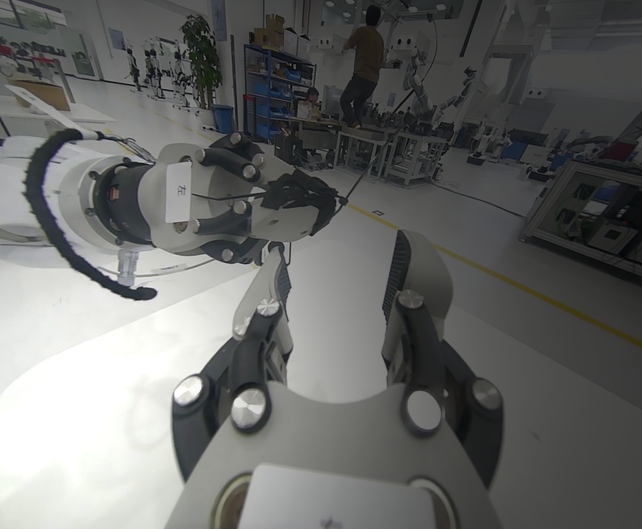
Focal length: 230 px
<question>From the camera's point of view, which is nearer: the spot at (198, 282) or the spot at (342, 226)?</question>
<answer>The spot at (198, 282).</answer>
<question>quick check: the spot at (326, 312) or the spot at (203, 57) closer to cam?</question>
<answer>The spot at (326, 312).</answer>
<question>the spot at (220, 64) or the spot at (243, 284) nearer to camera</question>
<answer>The spot at (243, 284).</answer>
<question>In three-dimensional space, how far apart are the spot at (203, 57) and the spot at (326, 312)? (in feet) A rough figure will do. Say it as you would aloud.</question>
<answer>Nineteen feet.</answer>
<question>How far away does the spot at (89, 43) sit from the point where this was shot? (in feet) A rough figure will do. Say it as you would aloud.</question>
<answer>Sixteen feet.</answer>
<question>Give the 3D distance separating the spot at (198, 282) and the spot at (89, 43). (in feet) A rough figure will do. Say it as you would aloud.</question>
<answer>Twenty-three feet.</answer>
